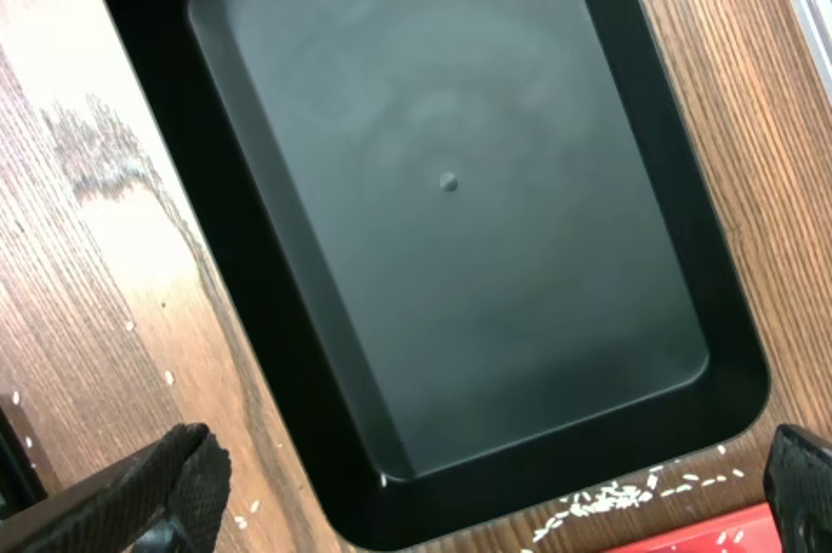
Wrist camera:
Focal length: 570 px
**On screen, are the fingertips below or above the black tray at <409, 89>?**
In the image, the fingertips are below the black tray at <409, 89>.

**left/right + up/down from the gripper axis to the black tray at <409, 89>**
Go 3.8 cm to the left and 2.8 cm up.

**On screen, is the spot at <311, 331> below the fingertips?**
No.

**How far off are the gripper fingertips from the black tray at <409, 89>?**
Something like 19.2 cm.

